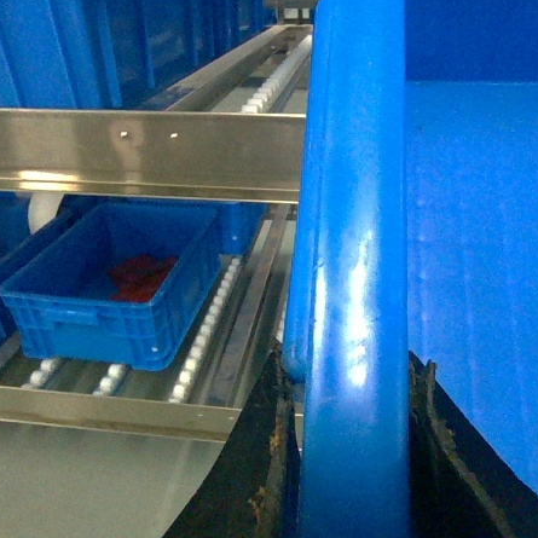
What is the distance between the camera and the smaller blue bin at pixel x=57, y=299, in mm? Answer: 909 mm
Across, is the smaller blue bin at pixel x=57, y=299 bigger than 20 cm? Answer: Yep
